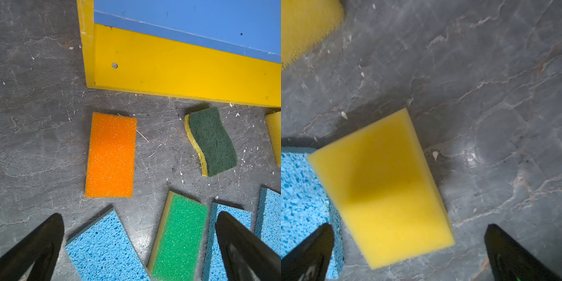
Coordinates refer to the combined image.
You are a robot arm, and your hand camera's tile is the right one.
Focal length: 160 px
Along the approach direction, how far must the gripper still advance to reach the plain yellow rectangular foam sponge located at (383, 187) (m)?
0.019 m
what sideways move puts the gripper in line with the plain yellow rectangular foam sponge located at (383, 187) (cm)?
2.0 cm to the left
